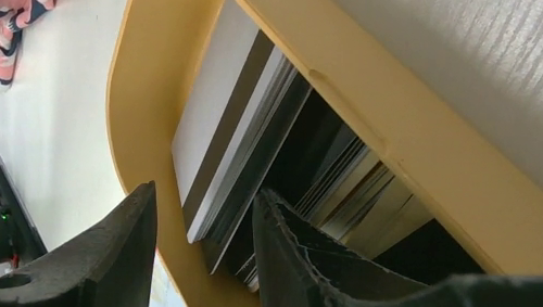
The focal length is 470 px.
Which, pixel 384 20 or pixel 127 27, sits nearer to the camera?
pixel 384 20

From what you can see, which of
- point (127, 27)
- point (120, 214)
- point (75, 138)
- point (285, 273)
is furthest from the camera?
point (75, 138)

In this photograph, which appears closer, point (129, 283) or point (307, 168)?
point (129, 283)

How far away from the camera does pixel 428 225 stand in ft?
0.394

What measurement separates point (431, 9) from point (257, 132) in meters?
0.058

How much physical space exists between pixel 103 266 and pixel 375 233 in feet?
0.251

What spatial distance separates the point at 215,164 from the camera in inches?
6.29

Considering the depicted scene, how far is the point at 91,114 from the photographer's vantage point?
312 millimetres

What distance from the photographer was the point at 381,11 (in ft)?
0.455

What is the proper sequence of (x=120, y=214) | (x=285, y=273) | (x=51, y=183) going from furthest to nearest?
(x=51, y=183) → (x=120, y=214) → (x=285, y=273)

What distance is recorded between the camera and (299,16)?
0.407ft

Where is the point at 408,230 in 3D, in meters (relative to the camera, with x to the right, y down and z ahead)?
(0.034, 0.019, 0.124)

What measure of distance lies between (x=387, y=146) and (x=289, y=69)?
42 millimetres

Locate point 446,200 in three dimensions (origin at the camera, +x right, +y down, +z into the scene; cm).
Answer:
(3.2, 0.9, 9.3)

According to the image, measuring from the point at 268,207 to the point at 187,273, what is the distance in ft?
0.199

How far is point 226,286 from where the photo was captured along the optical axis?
0.167m

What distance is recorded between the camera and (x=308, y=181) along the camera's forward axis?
0.468 feet

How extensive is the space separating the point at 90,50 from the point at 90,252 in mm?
241

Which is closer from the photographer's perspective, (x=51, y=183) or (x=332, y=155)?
(x=332, y=155)

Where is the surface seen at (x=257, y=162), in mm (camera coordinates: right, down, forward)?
(-5, 3, 149)

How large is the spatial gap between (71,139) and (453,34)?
0.992ft

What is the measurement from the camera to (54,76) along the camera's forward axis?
1.168 feet

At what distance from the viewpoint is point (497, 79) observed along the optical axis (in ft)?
0.392
